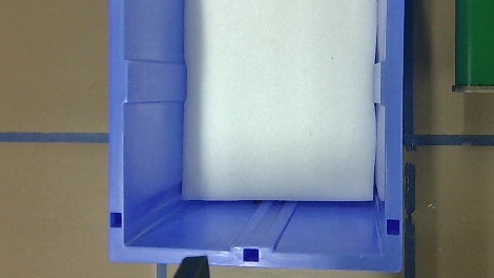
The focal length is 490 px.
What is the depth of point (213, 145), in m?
0.430
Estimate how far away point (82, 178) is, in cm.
47.9
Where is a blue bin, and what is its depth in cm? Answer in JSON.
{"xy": [153, 225], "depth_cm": 37.1}
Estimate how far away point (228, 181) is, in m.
0.428
